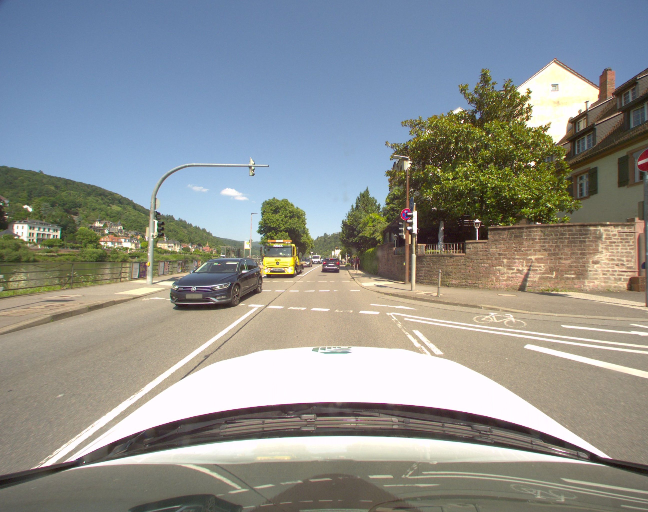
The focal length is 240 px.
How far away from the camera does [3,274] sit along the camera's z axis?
301 inches

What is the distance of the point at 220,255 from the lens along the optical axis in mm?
26292

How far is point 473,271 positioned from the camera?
1008 centimetres

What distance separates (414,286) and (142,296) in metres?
11.3

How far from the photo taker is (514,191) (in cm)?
993

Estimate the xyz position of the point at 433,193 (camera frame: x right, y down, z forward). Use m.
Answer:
(5.04, -2.88, 11.64)

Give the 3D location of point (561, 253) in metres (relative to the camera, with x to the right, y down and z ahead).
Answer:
(8.43, -0.04, 8.77)

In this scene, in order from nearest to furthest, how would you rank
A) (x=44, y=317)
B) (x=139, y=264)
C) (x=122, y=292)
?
(x=44, y=317) < (x=122, y=292) < (x=139, y=264)

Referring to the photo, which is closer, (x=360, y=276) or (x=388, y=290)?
(x=388, y=290)

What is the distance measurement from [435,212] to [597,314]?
33.1 feet

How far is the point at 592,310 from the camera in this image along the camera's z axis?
6044 mm

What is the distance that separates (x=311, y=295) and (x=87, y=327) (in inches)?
245

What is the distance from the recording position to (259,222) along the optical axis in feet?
201

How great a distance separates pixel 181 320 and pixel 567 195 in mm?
17874

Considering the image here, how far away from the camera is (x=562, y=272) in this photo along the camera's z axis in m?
8.77

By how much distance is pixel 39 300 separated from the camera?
7610 millimetres

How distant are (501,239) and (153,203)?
1612cm

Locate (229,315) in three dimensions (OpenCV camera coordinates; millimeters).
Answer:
(-2594, 1591, 6372)

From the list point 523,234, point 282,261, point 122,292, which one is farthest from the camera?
point 282,261

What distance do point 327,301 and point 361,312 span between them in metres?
1.89

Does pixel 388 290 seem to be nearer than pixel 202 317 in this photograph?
No

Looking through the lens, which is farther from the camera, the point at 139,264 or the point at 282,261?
the point at 282,261

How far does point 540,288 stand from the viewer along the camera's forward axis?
8.97m
